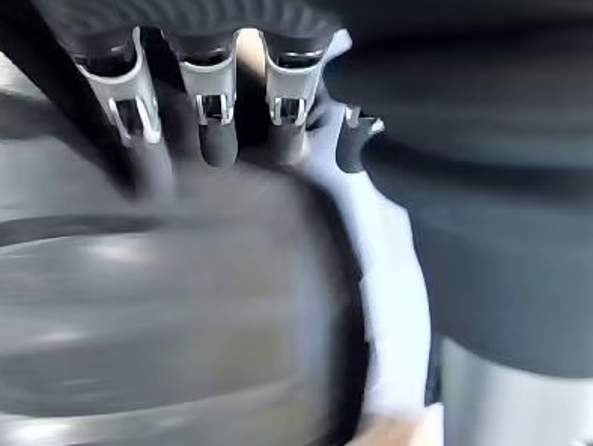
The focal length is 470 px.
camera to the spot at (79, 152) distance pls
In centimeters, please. approx. 13.7 cm
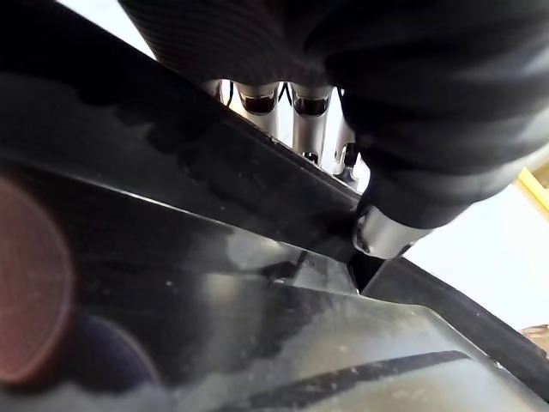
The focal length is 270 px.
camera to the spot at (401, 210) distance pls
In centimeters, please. approx. 7.4 cm
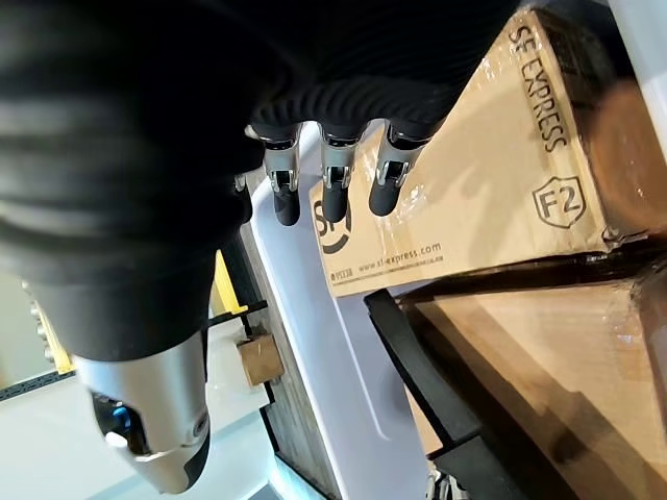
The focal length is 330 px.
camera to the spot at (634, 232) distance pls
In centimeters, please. approx. 19.1 cm
